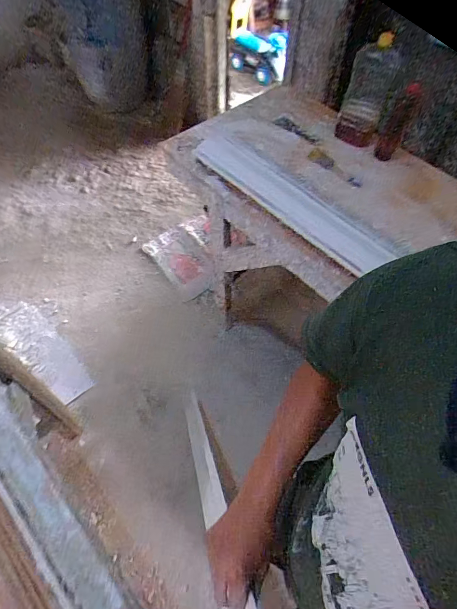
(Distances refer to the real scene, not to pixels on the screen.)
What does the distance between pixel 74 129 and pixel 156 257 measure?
3.346 feet

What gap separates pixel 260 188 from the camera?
39.99 inches

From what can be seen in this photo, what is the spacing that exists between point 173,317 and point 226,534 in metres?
1.357

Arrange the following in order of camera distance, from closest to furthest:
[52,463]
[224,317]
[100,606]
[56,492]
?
[100,606] → [56,492] → [52,463] → [224,317]

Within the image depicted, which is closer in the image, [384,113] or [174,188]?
[384,113]

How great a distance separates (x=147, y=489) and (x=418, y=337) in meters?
1.400

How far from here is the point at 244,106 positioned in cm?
119.8

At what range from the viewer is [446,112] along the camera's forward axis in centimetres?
128.9

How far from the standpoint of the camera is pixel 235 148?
1087 millimetres

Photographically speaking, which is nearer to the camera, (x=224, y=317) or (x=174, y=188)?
(x=224, y=317)

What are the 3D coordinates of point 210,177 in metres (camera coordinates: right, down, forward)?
(-0.051, -0.365, 1.074)

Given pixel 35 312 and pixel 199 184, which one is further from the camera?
pixel 35 312

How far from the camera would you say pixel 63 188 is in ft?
7.352

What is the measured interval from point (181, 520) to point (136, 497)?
188mm

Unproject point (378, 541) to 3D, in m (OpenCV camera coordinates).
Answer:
(0.112, 0.177, 0.279)

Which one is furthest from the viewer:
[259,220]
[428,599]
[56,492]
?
[259,220]

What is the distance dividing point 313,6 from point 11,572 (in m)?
1.650

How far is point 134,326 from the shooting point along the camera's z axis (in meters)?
1.750

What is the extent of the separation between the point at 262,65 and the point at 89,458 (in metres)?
2.500

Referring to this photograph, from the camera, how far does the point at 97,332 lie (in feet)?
5.630

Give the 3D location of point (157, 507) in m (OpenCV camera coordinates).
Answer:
(-0.267, 0.766, 1.411)

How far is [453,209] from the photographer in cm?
102.4

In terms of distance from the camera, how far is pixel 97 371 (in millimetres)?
1590
